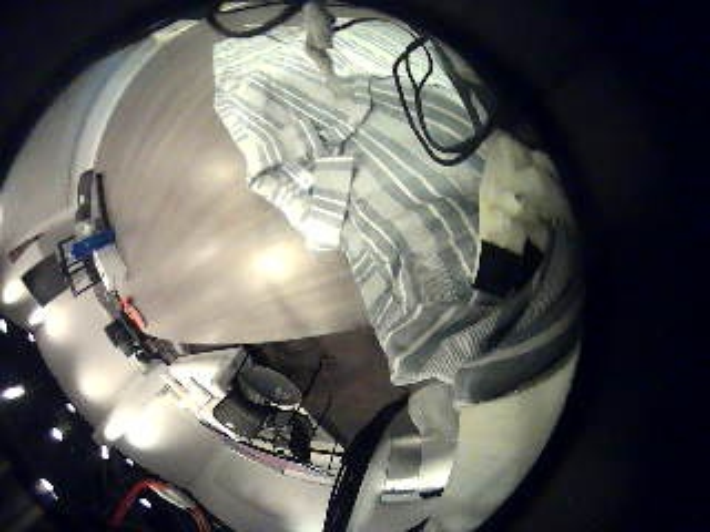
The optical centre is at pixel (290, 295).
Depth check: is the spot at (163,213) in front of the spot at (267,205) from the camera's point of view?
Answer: No
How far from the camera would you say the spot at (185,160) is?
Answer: 9.2 in
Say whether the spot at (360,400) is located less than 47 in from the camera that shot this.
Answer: No
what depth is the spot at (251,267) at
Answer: 11.8 in
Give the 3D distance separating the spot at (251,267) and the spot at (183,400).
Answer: 113.1 in
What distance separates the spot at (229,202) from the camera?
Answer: 9.9 in
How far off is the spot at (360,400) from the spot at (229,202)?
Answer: 84.2 in
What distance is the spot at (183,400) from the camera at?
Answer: 79.4 in
